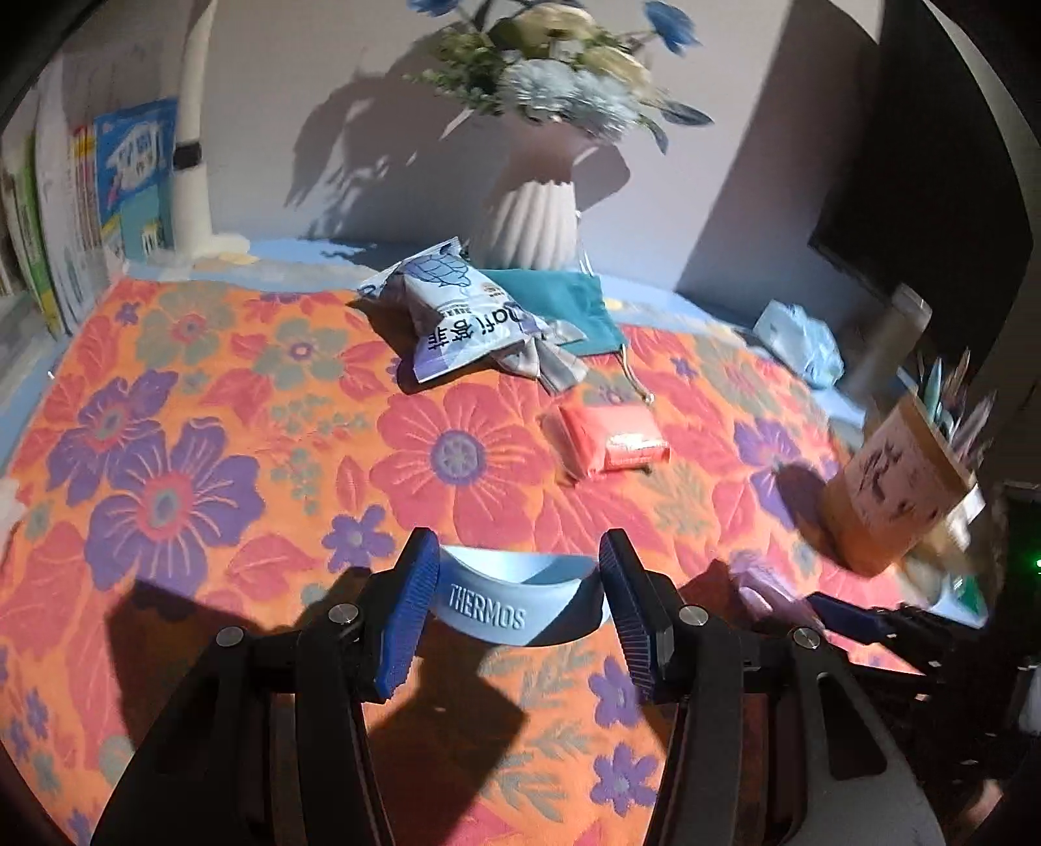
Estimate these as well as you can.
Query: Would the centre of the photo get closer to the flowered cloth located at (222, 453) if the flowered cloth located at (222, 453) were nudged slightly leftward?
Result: no
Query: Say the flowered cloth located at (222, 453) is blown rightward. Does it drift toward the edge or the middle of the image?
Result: the middle
